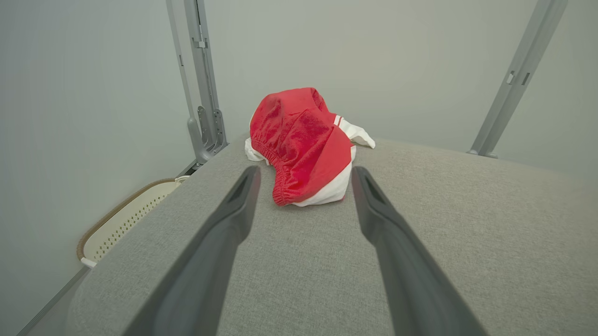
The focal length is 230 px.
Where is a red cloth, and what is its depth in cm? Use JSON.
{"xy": [297, 138], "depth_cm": 32.0}
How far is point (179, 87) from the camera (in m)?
0.698
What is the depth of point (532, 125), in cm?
63.4
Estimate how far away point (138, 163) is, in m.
0.577
